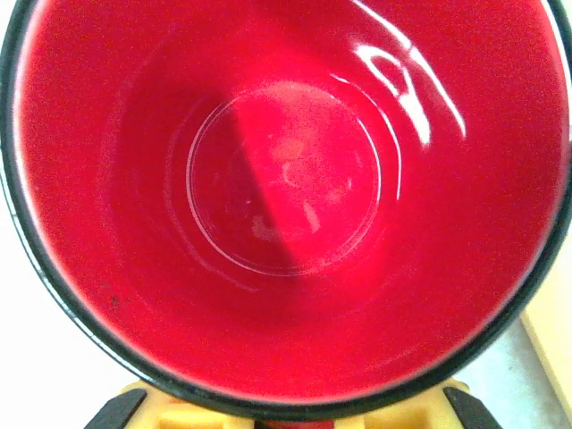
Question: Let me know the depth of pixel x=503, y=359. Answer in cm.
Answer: around 20.4 cm

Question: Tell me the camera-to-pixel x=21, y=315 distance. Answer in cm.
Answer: around 16.7 cm

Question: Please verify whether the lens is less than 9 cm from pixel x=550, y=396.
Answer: no

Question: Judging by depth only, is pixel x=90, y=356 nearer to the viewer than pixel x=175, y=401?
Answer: no

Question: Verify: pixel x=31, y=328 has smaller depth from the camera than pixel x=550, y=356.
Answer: yes

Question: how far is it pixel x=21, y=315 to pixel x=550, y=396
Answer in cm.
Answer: around 29.3 cm

